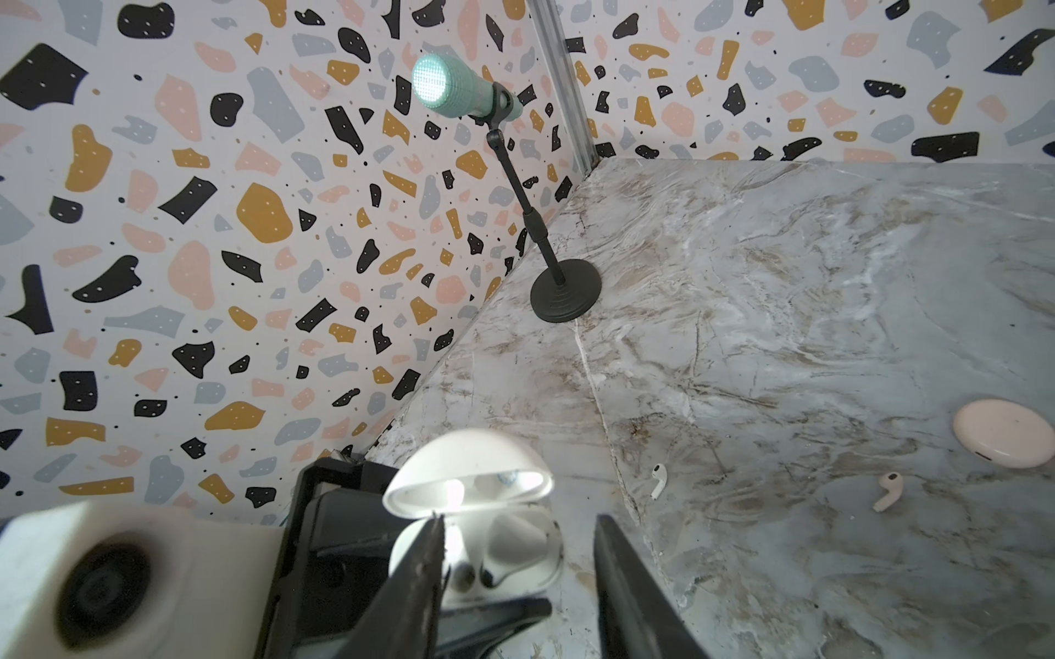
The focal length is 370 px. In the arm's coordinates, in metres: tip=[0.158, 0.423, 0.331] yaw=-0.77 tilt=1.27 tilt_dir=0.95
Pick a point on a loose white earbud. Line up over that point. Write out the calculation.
Loose white earbud: pixel (661, 476)
Where the gripper would land: (530, 546)
Gap right in the picture ≈ 0.017 m
Gap up in the picture ≈ 0.126 m
Picture right, in the arm's axes = (cos(yaw), sin(yaw)) = (cos(-0.77), sin(-0.77)) = (0.718, -0.696)
Picture up, in the arm's axes = (-sin(yaw), cos(yaw)) = (0.696, 0.718)
Move = gap right · picture right + gap up · picture up = 0.017 · (0.718, -0.696) + 0.126 · (0.696, 0.718) = (0.100, 0.079) m
Target = tip + move = (0.158, 0.423) + (0.100, 0.079) = (0.258, 0.502) m
Distance to move = √(0.100² + 0.079²) = 0.127 m
Lined up before moving (within 0.02 m)? 0.127 ≥ 0.02, so no
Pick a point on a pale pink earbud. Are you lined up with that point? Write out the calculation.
Pale pink earbud: pixel (886, 490)
Where the gripper would land: (530, 546)
Gap right in the picture ≈ 0.186 m
Gap up in the picture ≈ 0.087 m
Picture right, in the arm's axes = (cos(yaw), sin(yaw)) = (cos(-0.77), sin(-0.77)) = (0.718, -0.696)
Picture up, in the arm's axes = (-sin(yaw), cos(yaw)) = (0.696, 0.718)
Move = gap right · picture right + gap up · picture up = 0.186 · (0.718, -0.696) + 0.087 · (0.696, 0.718) = (0.194, -0.067) m
Target = tip + move = (0.158, 0.423) + (0.194, -0.067) = (0.352, 0.356) m
Distance to move = √(0.194² + (-0.067)²) = 0.205 m
Lined up (within 0.02 m)? 0.205 ≥ 0.02, so no
